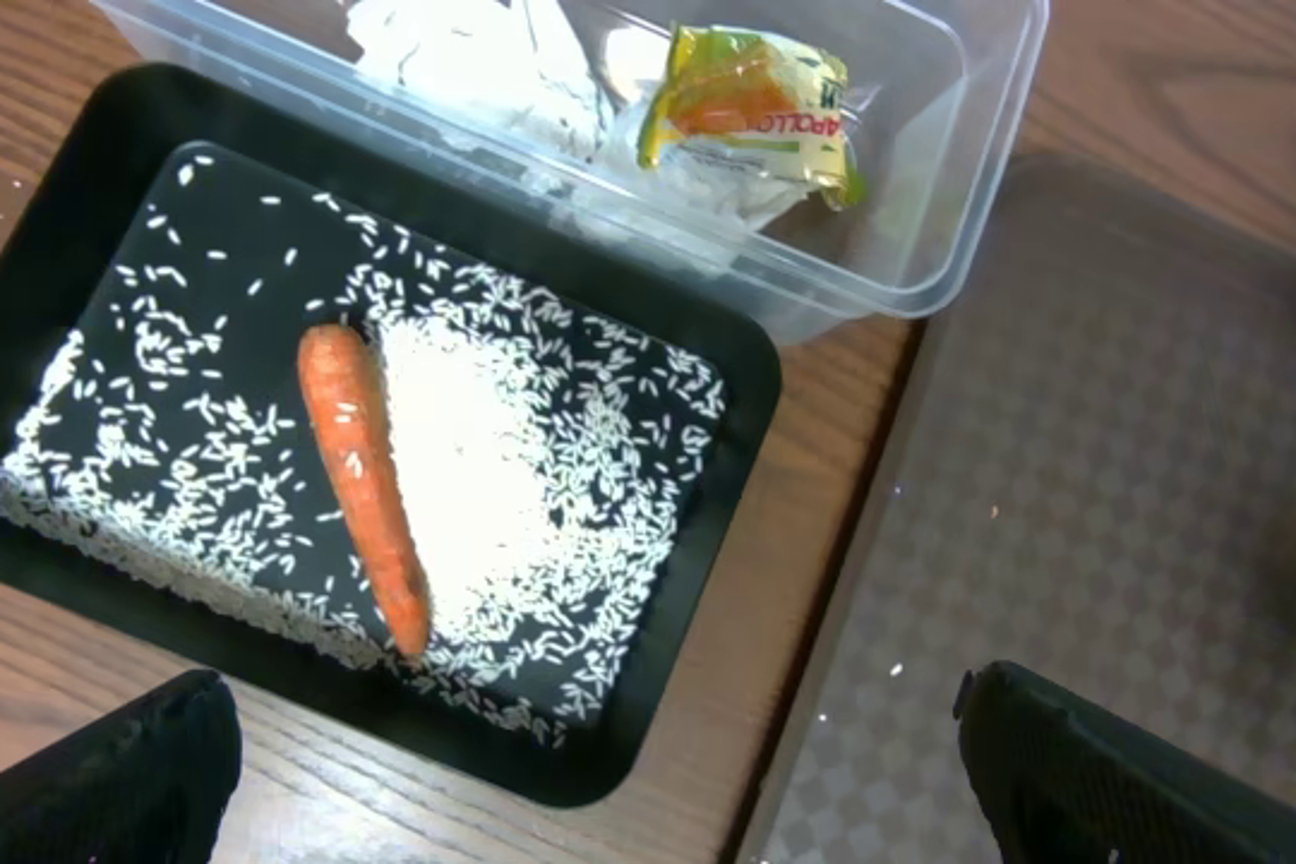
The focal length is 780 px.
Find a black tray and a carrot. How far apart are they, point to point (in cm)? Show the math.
Black tray: pixel (159, 109), depth: about 29.6 cm
Carrot: pixel (339, 380), depth: about 28.4 cm
Offset in the image plane: about 12.8 cm
Depth offset = 29.6 - 28.4 = 1.2 cm
Distance = sqrt(offset in the image plane^2 + depth offset^2) = sqrt(12.8^2 + 1.2^2) = 12.9 cm
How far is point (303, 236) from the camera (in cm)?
31.7
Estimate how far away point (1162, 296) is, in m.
0.352
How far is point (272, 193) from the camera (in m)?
0.318
